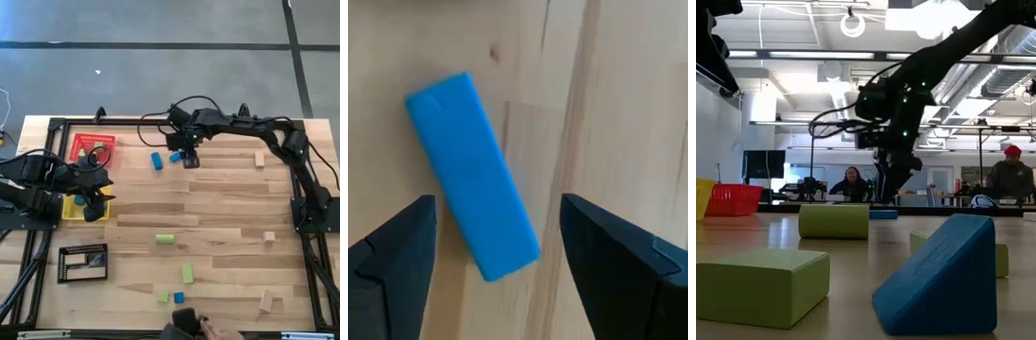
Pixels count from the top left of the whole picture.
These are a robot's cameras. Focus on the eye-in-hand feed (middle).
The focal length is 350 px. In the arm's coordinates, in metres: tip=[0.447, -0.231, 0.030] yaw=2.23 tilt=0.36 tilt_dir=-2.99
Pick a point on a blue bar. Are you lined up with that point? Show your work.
Blue bar: at (471, 174)
Where the gripper would land: (490, 197)
Gap right in the picture ≈ -0.007 m
Gap up in the picture ≈ 0.008 m
Picture right, in the arm's axes = (cos(yaw), sin(yaw)) = (cos(2.23), sin(2.23)) = (-0.612, 0.790)
Picture up, in the arm's axes = (-sin(yaw), cos(yaw)) = (-0.790, -0.612)
Move = gap right · picture right + gap up · picture up = -0.007 · (-0.612, 0.790) + 0.008 · (-0.790, -0.612) = (-0.002, -0.010) m
Target = tip + move = (0.447, -0.231) + (-0.002, -0.010) = (0.445, -0.241) m
Length of the move = √((-0.002)² + (-0.010)²) = 0.010 m
Lined up (within 0.02 m)? 0.010 < 0.02, so yes
